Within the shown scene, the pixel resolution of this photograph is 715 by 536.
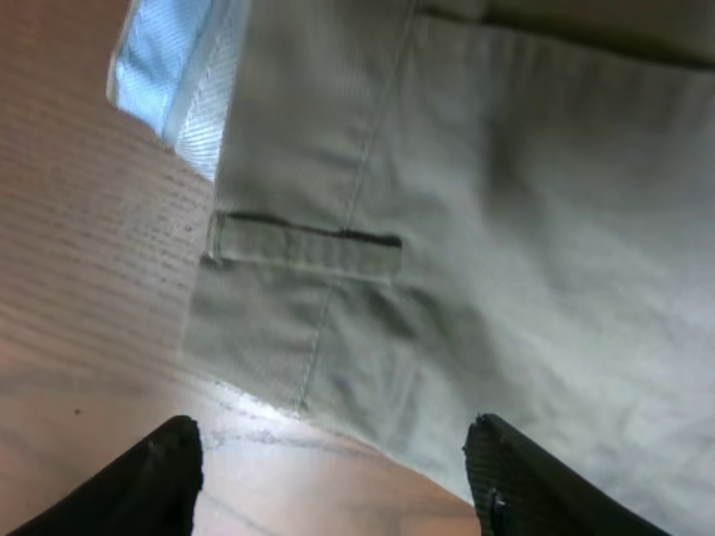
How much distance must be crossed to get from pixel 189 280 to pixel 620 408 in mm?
180

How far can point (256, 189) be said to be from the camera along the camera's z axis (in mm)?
162

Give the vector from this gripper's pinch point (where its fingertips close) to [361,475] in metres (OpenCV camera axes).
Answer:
(0.007, 0.063, 0.129)

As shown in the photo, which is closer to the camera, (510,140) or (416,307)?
(510,140)

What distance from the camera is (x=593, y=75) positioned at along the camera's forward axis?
150 mm

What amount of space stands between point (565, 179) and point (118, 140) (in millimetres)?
147

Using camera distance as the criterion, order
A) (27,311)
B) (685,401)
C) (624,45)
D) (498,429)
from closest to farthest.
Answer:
(498,429) < (624,45) < (27,311) < (685,401)

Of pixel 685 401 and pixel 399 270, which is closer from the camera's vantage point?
pixel 399 270

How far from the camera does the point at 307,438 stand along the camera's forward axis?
8.39 inches

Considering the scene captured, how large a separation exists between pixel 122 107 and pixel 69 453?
15.9cm

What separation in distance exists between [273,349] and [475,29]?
5.19 inches

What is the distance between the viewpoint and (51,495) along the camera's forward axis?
224 millimetres

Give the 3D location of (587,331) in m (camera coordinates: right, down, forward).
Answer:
(0.087, 0.024, 0.186)

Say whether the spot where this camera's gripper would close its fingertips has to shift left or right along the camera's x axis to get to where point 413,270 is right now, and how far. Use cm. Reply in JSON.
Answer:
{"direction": "right", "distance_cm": 2.5}

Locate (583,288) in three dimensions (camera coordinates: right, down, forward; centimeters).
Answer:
(8.2, 0.7, 17.9)

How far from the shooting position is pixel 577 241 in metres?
0.17

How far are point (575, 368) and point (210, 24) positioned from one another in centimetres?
17.9

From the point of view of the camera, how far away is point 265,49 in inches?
5.63

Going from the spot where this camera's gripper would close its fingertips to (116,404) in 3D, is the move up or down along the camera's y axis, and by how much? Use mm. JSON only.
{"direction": "down", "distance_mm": 24}

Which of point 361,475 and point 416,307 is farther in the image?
point 361,475

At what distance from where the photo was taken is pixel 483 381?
196 mm

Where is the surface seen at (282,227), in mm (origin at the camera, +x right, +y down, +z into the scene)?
(-26, -14, 168)

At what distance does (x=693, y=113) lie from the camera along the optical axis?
15.6 centimetres

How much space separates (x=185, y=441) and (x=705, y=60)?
178 mm

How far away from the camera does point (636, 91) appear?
152 millimetres

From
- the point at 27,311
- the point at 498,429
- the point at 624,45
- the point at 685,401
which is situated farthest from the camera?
the point at 685,401

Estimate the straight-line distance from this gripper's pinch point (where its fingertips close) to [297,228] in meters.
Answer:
0.09
